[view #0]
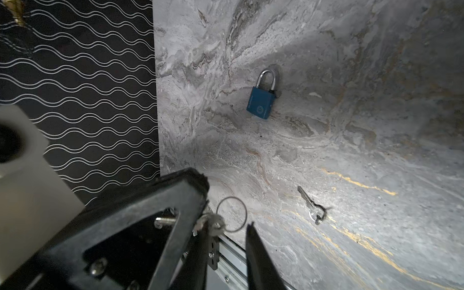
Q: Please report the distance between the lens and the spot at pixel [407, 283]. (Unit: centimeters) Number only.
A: 15.6
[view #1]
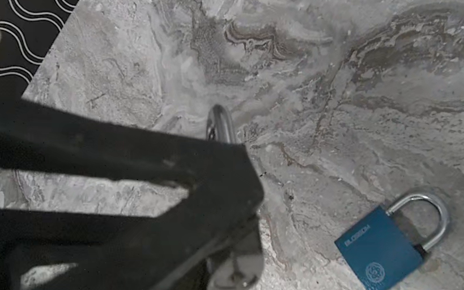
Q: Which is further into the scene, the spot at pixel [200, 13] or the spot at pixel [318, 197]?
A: spot at pixel [200, 13]
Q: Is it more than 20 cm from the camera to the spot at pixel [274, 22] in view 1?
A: Yes
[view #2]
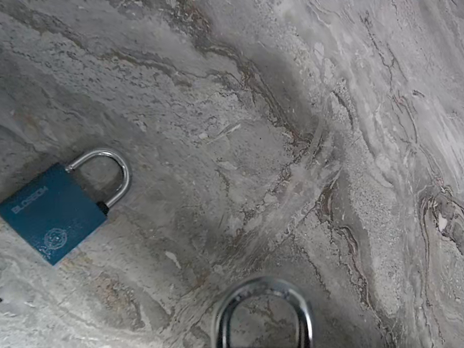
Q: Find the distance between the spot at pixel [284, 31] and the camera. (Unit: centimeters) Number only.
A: 27.0
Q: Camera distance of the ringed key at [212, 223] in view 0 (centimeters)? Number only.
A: 11.3
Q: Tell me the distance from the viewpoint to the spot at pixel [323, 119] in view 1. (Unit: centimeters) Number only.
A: 26.7
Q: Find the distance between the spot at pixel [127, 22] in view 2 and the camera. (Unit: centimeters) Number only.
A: 21.3
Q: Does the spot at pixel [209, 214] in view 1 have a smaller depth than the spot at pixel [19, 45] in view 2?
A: Yes
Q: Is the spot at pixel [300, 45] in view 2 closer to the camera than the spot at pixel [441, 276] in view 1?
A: No
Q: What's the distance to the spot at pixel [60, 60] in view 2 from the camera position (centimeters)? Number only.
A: 19.6
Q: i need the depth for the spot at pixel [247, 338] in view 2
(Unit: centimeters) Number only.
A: 24.9
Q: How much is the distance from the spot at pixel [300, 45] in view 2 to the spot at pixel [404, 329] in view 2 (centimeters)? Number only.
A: 29.4
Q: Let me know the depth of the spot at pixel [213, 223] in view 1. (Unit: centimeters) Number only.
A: 7.9
